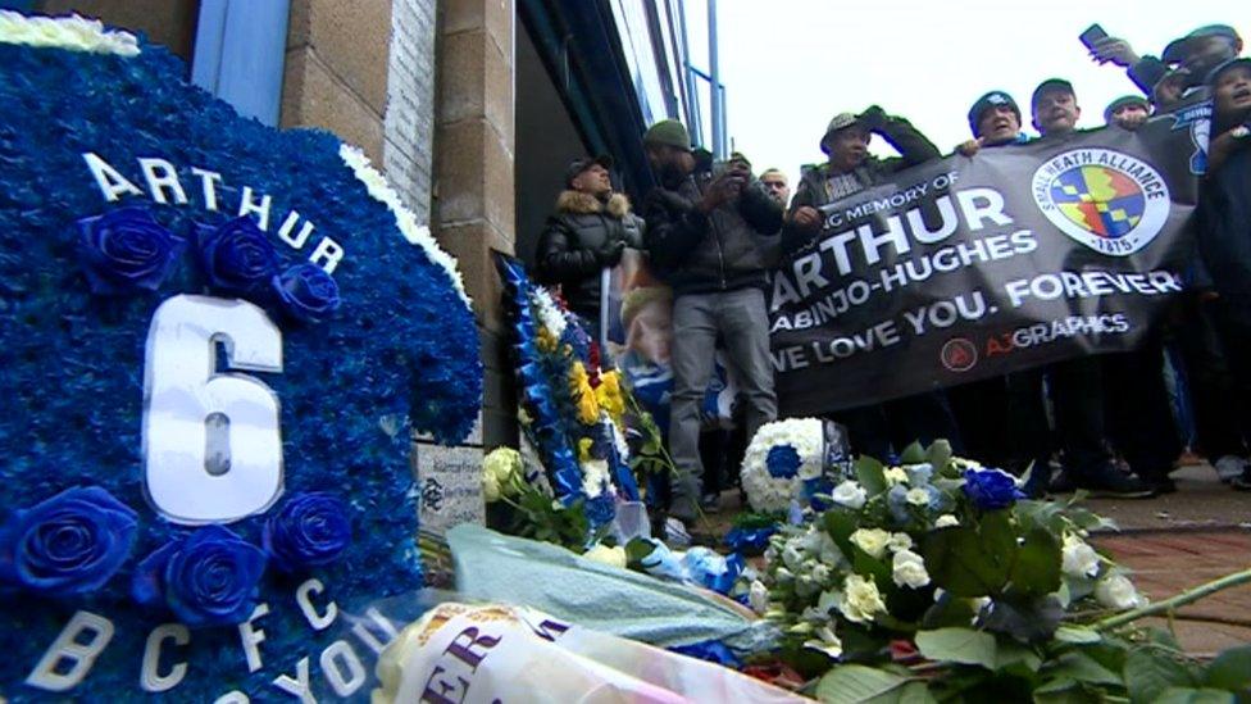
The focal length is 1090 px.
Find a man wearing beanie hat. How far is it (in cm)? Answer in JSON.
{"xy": [1106, 378], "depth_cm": 458.9}
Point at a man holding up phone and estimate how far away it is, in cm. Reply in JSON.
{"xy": [709, 289], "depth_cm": 426.0}
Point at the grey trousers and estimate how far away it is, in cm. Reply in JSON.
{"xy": [697, 371], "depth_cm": 416.2}
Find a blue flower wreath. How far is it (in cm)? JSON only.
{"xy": [540, 390], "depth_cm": 342.2}
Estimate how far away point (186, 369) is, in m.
1.885
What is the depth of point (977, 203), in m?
4.535
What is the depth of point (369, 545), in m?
2.023
